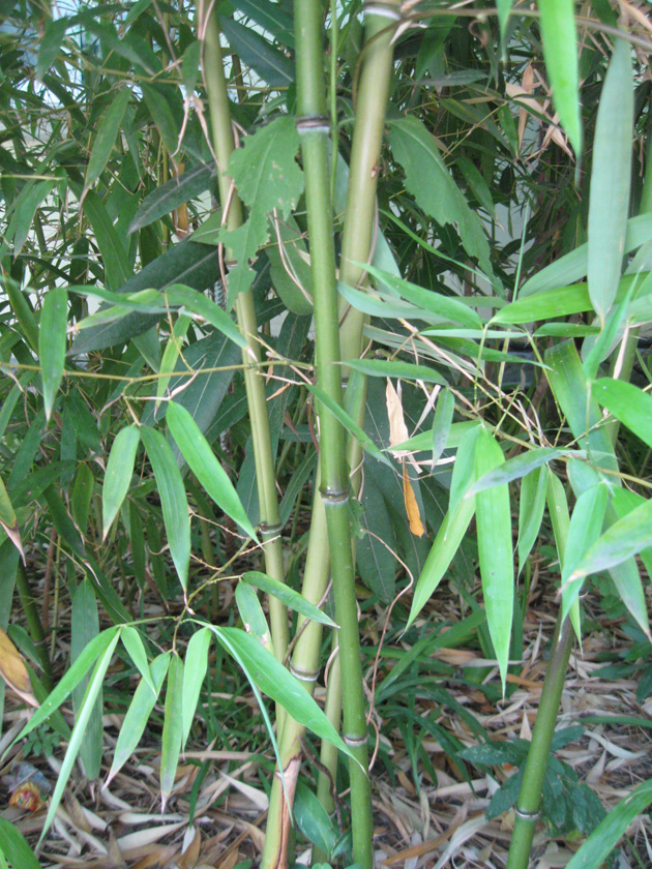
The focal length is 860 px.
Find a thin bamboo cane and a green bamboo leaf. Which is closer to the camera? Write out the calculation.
Thin bamboo cane: at (252, 331), depth ≈ 84.0 cm
Green bamboo leaf: at (611, 180), depth ≈ 62.1 cm
Depths: 62.1 < 84.0
Closer: green bamboo leaf
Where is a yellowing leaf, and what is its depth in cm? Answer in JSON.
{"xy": [412, 505], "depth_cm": 81.9}
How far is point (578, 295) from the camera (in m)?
0.68
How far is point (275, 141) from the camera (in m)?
0.71
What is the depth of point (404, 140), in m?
0.78
